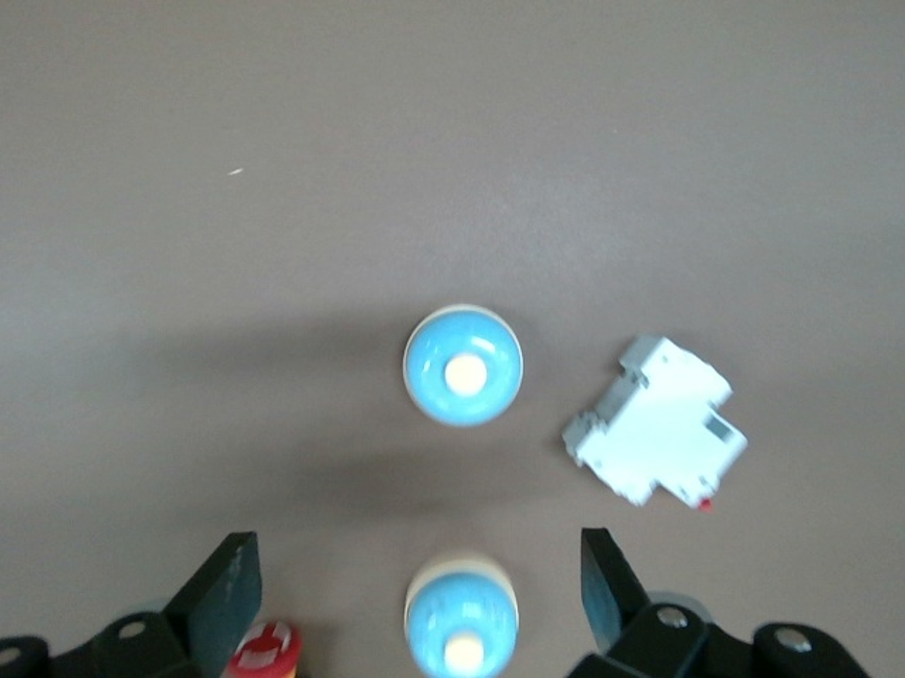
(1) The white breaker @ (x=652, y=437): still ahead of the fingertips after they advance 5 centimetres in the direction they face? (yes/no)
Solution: Yes
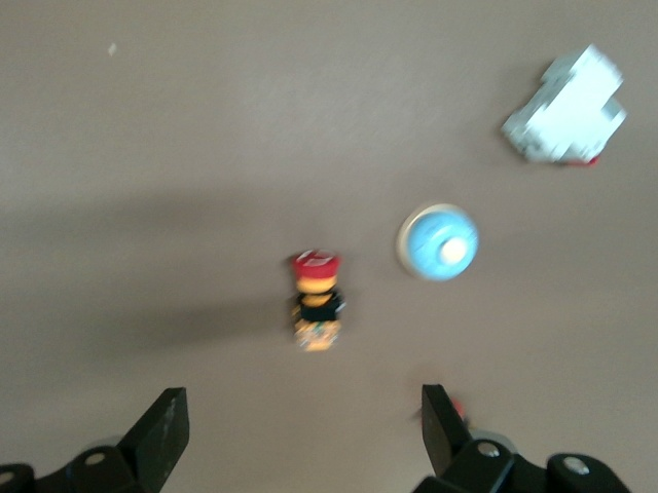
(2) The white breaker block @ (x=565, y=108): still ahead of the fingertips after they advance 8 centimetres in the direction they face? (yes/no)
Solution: Yes
